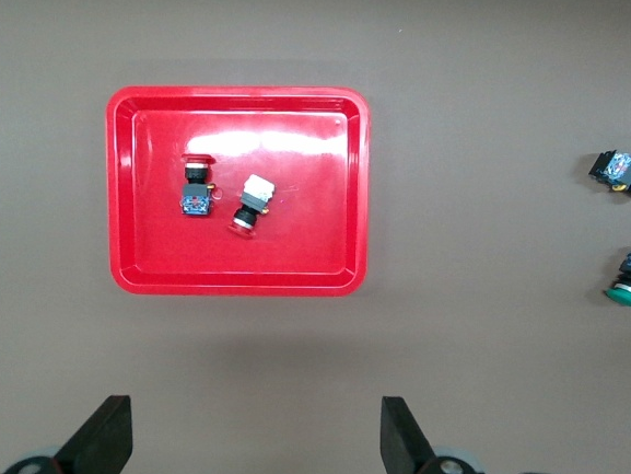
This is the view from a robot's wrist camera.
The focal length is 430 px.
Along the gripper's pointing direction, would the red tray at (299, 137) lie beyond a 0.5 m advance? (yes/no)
no

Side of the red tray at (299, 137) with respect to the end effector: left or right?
right

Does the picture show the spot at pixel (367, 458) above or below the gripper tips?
below

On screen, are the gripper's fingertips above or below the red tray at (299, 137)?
below

